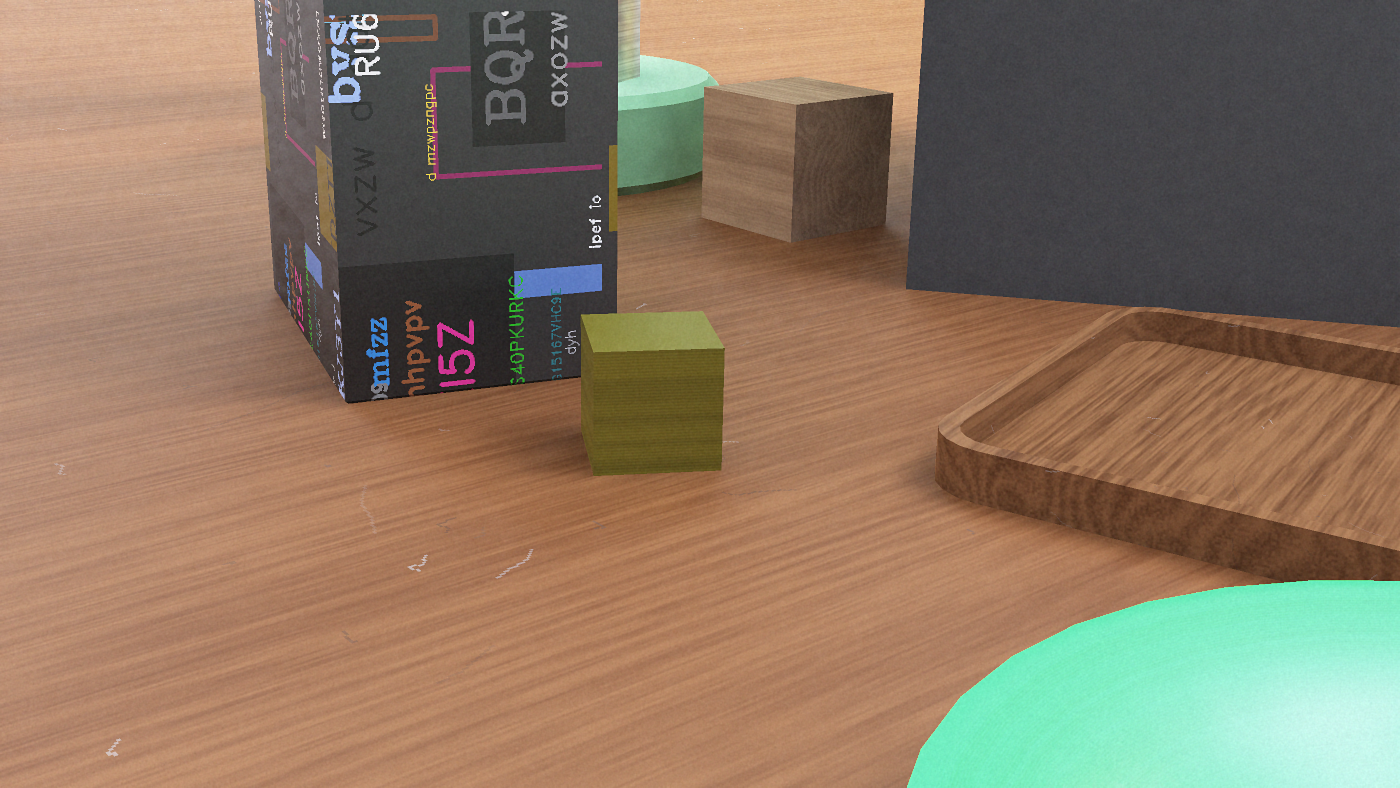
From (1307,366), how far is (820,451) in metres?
0.132

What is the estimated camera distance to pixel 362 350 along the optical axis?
0.350m

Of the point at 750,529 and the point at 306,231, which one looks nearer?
the point at 750,529

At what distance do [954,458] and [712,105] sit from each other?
0.785 feet

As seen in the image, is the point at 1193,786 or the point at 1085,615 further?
the point at 1085,615

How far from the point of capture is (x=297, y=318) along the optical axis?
40.5 centimetres

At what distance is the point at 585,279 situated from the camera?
14.41 inches

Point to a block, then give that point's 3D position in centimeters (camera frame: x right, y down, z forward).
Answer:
(651, 393), at (-1.0, 0.0, 31.3)

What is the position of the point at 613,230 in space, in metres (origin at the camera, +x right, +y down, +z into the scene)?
(-0.020, -0.038, 0.365)

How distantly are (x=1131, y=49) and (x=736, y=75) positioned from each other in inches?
17.78

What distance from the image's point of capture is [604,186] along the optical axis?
0.361m

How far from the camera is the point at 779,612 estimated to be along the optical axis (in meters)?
0.263

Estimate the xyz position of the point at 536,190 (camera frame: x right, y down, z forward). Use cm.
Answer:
(-3.6, -4.5, 35.5)

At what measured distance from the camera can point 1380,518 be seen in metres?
0.297

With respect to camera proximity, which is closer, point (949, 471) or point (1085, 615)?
point (1085, 615)

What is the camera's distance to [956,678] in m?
0.243

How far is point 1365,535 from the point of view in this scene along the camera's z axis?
0.271 m

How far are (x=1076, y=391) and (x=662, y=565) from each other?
129mm
